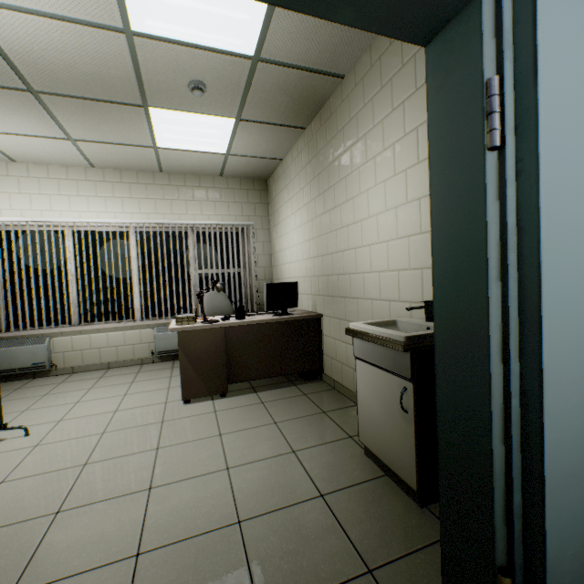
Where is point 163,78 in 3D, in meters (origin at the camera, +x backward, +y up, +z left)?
(-2.78, 2.03, 1.22)

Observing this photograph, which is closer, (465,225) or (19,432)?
(465,225)

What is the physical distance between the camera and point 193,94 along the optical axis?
114 inches

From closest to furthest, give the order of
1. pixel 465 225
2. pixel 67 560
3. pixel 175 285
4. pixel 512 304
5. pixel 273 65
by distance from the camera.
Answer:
pixel 512 304 < pixel 465 225 < pixel 67 560 < pixel 273 65 < pixel 175 285

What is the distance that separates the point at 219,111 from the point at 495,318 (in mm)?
3605

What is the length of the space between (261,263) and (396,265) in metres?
3.67

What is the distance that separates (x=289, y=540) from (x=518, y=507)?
1.13 m

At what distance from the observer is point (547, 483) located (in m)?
0.76

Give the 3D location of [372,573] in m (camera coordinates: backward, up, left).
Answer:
(-1.29, -1.25, -0.36)

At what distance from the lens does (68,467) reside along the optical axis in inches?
86.0

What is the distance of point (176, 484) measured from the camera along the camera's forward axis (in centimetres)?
194

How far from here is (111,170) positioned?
4.83 metres

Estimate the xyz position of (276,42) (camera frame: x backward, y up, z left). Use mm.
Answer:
(-2422, 2070, 125)

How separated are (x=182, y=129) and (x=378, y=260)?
3005 millimetres

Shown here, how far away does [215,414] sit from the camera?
116 inches

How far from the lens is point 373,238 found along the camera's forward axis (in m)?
2.61

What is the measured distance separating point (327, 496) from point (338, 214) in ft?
8.33

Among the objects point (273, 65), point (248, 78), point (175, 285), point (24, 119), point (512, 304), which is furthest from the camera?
point (175, 285)

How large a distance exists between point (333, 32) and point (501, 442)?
2.95m

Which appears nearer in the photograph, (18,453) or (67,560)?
(67,560)

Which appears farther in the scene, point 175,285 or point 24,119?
point 175,285

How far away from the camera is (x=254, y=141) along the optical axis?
13.5 ft

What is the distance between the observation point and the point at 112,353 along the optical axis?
4.89 meters
